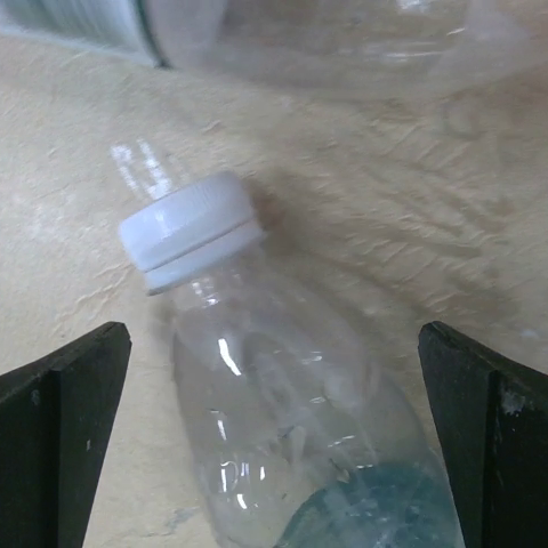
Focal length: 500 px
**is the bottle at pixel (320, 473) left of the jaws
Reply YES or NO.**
NO

